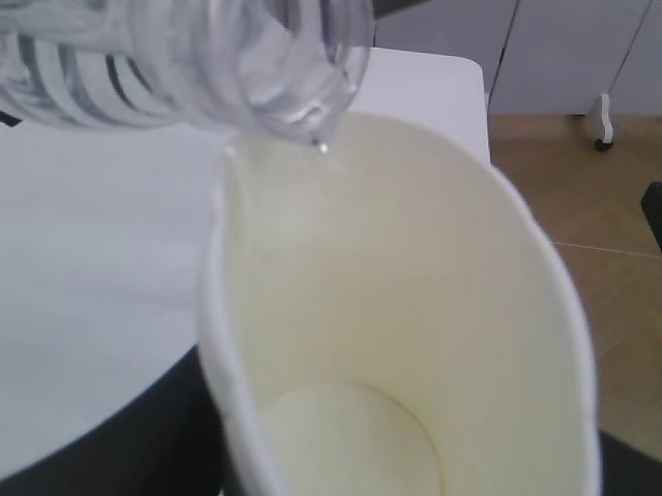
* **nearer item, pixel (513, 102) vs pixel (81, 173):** pixel (81, 173)
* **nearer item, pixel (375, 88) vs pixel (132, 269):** pixel (132, 269)
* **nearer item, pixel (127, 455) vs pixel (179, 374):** pixel (127, 455)
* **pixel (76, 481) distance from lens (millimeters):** 63
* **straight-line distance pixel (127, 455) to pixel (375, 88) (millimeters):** 557
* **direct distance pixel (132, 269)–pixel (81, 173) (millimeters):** 134
